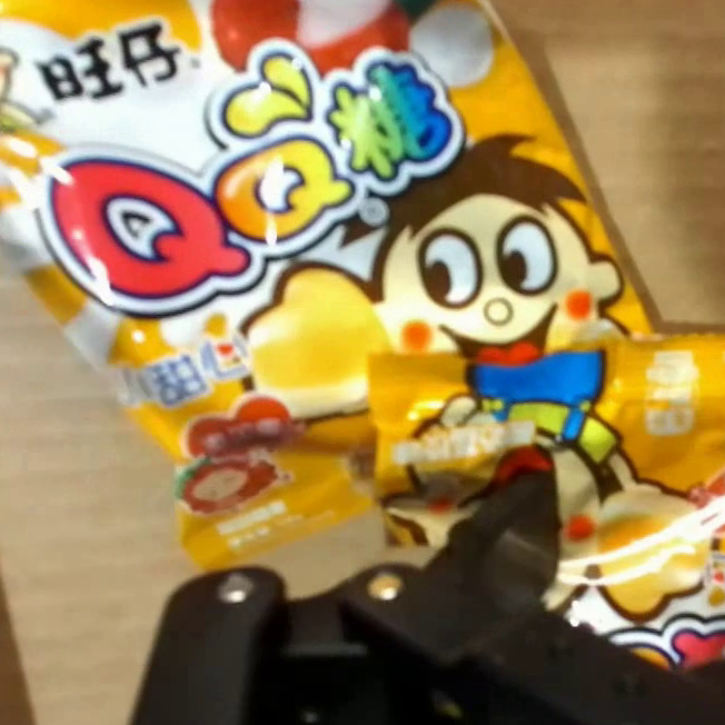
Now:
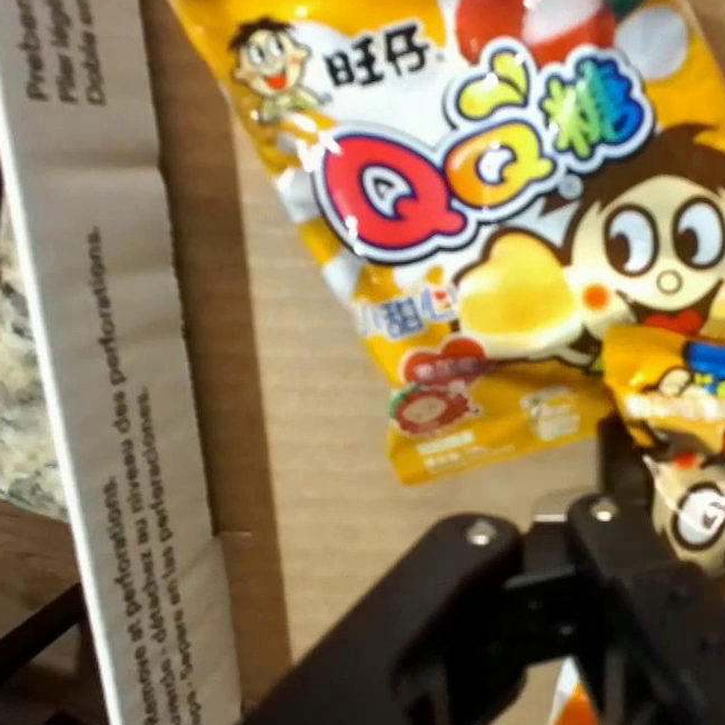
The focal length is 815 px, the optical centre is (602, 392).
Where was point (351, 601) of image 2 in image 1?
[121, 692]
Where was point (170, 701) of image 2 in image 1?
out of view
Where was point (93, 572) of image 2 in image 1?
out of view
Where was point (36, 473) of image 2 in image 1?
out of view
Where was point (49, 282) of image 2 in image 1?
out of view
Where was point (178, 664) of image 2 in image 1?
out of view
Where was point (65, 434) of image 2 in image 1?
out of view
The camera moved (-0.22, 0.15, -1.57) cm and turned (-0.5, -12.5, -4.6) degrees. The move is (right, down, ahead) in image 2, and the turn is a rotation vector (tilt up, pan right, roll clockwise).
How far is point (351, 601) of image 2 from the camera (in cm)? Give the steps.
In image 1: (121, 692)
Lens distortion: small
With the camera's turn undone = (121, 692) rotated by (0.5, 12.5, 4.6) degrees = (318, 627)
Shift in x = 318 - 351 = -33 px
Pixels from centre = 318 - 602 = -284 px
Depth = (focal length * move right - pixels from centre * move ahead) / shift = (815 * (-0.22) - (-284) * (-1.57)) / (-33) = (-179.3 - 445.88) / (-33) = -625.18 / (-33) = 18.9 cm
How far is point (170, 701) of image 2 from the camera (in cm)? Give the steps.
In image 1: out of view, so can't triangulate
Estimated depth ~ 17.2 cm
